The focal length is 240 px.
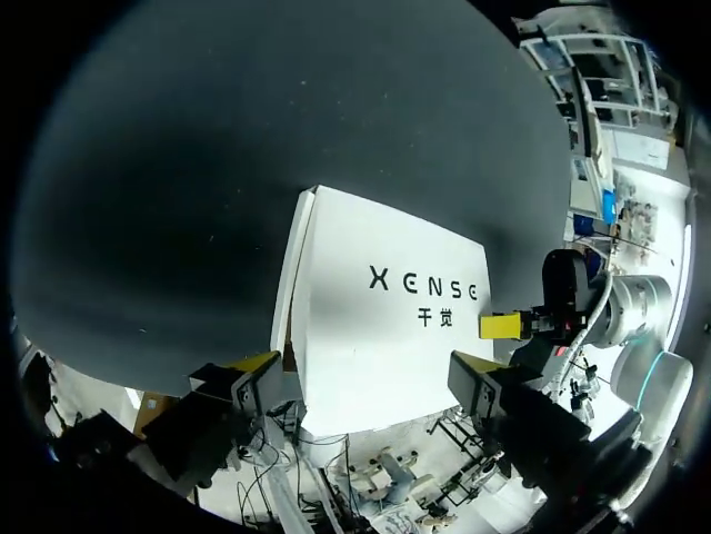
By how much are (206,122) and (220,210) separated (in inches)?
3.02

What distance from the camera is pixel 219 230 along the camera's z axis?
15.5 cm

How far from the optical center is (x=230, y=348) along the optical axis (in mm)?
183

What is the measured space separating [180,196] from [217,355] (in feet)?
0.472

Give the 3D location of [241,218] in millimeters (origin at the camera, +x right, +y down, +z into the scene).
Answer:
(-97, -44, 161)

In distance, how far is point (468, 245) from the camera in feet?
0.717

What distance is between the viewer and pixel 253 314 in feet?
0.610

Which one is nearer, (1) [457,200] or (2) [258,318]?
(2) [258,318]

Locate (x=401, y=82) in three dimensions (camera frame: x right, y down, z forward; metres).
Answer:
(0.037, -0.200, 0.181)

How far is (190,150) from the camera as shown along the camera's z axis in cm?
12.4

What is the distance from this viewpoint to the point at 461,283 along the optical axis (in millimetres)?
201

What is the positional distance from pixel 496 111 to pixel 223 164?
1.184 ft

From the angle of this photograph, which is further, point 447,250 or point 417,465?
point 417,465

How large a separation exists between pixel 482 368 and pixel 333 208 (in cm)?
12.1

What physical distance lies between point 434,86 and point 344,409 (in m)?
0.322

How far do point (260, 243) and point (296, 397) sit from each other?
17.1 cm

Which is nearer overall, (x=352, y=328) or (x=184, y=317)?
(x=352, y=328)

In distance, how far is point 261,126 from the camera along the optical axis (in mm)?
145

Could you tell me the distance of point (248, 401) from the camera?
0.226ft

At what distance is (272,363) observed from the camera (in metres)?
0.091

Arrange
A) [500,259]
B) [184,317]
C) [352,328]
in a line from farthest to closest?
[500,259], [184,317], [352,328]

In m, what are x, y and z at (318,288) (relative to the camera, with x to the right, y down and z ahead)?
(-0.026, 0.008, 0.129)

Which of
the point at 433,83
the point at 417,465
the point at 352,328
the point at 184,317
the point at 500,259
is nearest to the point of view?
the point at 352,328
